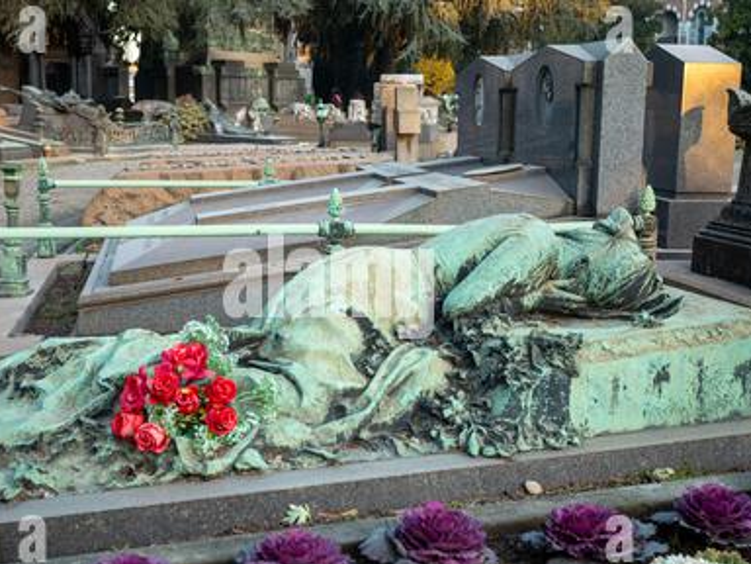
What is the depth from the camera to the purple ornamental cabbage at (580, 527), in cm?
313.1
